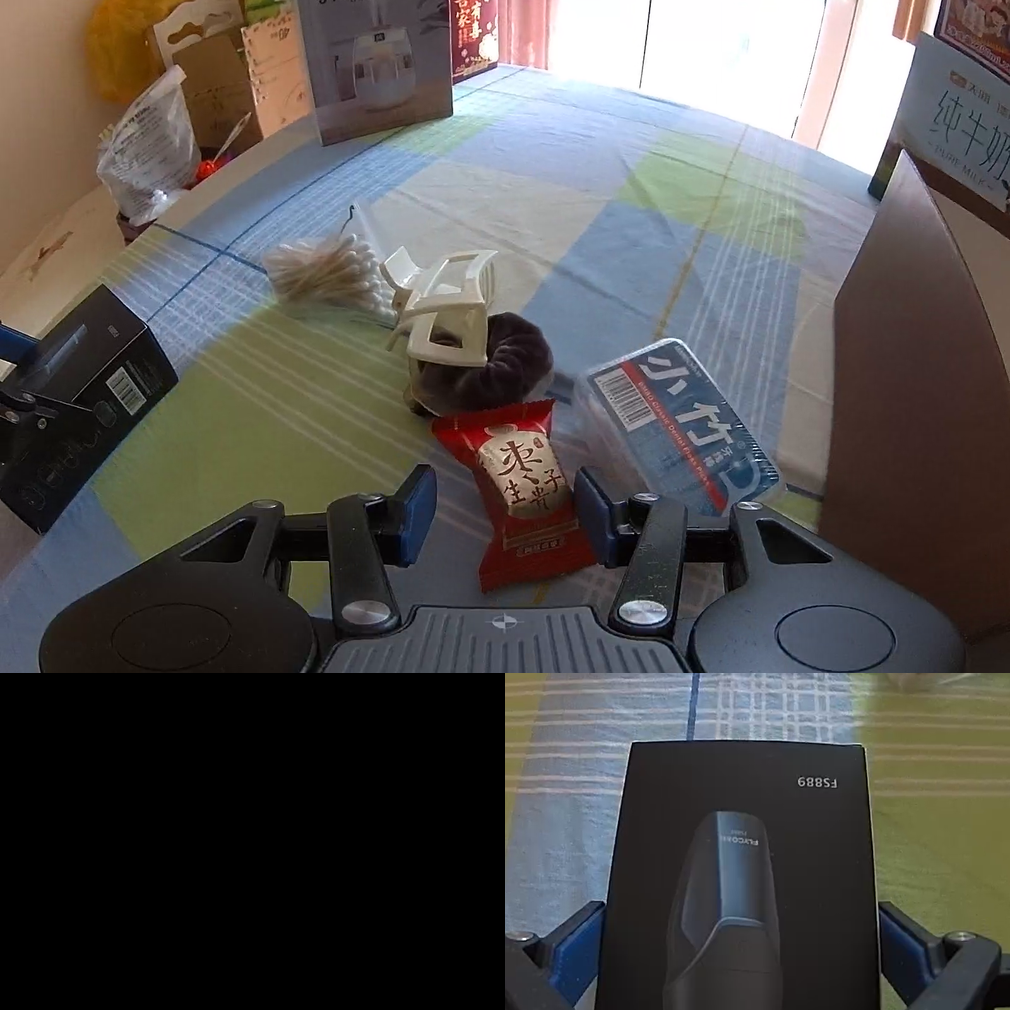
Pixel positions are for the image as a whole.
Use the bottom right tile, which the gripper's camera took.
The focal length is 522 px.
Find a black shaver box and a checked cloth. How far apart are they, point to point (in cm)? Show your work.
Black shaver box: at (744, 871), depth: about 13.2 cm
Checked cloth: at (996, 829), depth: about 20.0 cm
Difference across the image: about 10.7 cm
Depth difference = 20.0 - 13.2 = 6.8 cm
Distance = sqrt(difference across the image^2 + depth difference^2) = sqrt(10.7^2 + 6.8^2) = 12.7 cm
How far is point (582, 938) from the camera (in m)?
0.12
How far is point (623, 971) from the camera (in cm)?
12.4
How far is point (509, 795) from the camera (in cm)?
21.5
